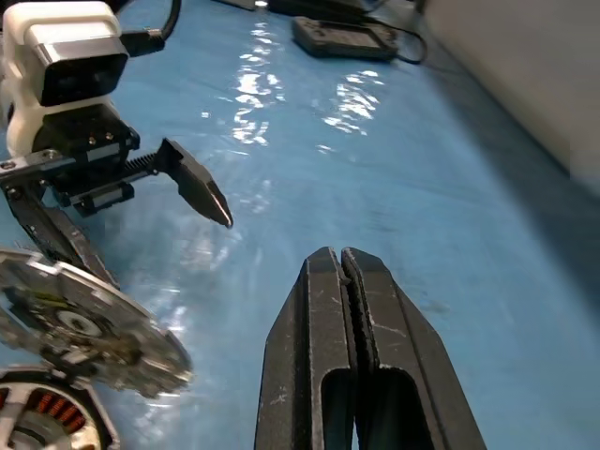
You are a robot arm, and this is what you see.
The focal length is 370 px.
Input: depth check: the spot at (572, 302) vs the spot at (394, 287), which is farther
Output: spot at (572, 302)
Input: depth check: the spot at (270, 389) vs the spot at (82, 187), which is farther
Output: spot at (82, 187)
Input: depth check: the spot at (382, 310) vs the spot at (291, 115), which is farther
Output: spot at (291, 115)
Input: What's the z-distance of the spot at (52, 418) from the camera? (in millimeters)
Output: 157
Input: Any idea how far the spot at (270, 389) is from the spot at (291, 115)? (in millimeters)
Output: 410
